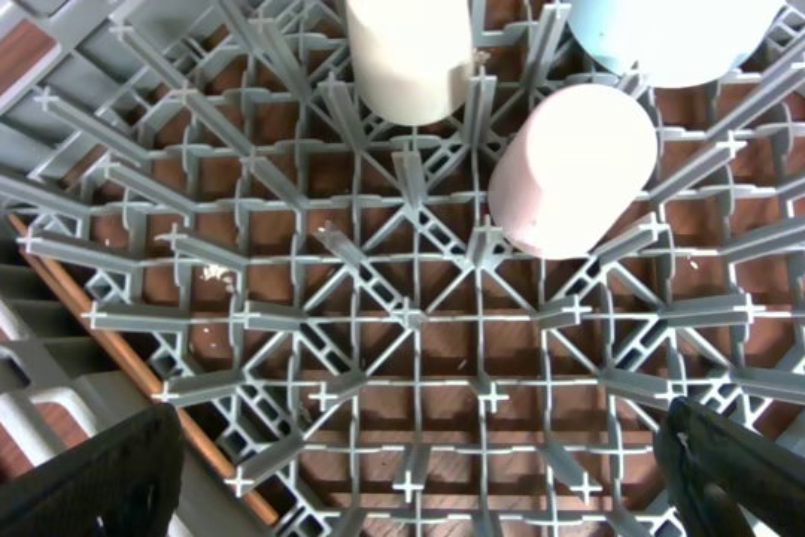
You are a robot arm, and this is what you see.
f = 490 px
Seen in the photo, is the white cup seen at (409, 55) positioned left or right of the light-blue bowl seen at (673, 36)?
left
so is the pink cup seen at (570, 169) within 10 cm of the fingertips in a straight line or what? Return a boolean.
false
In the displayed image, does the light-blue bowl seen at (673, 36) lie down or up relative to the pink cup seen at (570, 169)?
up
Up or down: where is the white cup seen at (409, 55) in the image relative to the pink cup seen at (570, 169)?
up
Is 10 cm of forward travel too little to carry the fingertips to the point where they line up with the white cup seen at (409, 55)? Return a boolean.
true
